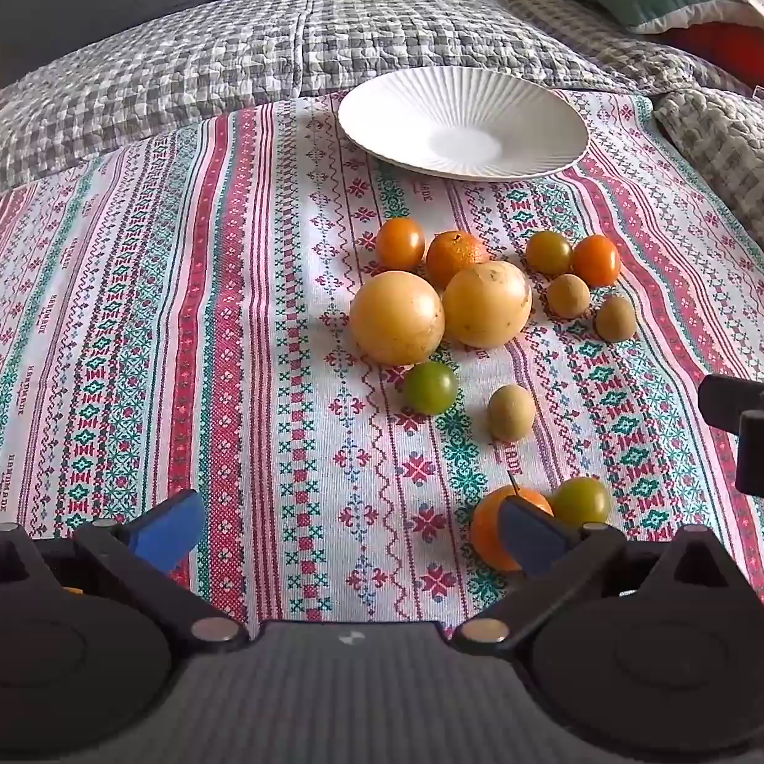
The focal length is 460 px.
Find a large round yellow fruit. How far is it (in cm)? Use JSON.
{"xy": [397, 312], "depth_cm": 22.8}
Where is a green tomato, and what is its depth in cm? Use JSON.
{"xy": [431, 382], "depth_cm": 23.0}
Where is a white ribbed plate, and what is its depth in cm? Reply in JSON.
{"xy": [469, 123], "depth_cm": 37.1}
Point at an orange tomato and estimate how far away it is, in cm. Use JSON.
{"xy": [595, 259], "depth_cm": 25.8}
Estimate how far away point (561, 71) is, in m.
0.38
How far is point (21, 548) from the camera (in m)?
0.07
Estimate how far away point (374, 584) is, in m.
0.20
